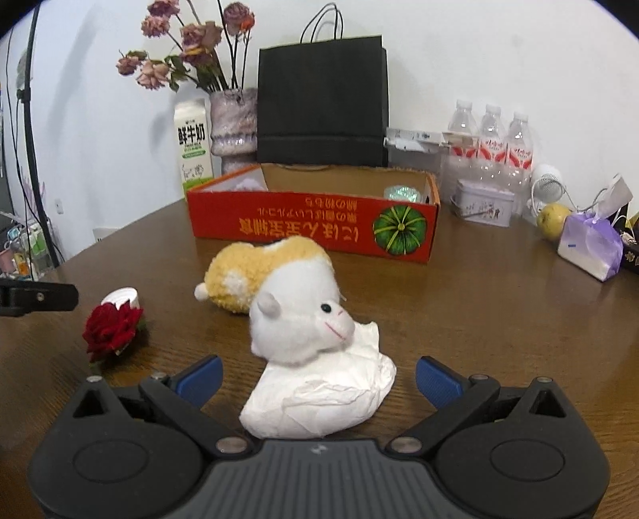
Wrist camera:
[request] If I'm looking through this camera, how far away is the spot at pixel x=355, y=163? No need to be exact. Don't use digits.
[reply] Fifty centimetres
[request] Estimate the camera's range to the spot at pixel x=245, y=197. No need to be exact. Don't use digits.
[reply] Thirty-four centimetres
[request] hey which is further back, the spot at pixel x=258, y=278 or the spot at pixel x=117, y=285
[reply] The spot at pixel x=117, y=285
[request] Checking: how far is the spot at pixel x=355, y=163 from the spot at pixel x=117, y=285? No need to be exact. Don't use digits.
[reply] Forty-three centimetres
